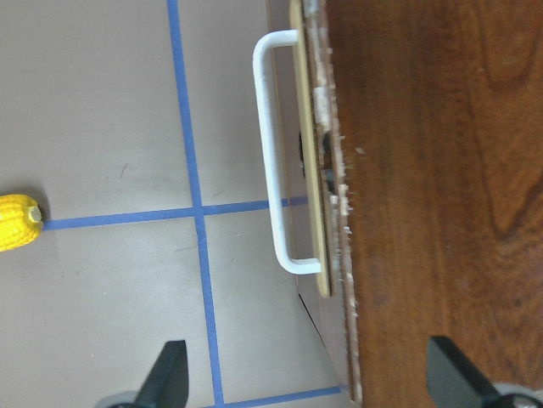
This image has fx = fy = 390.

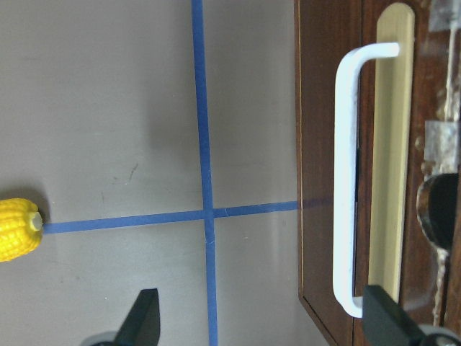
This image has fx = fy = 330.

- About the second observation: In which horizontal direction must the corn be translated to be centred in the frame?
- right
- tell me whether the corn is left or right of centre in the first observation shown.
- left
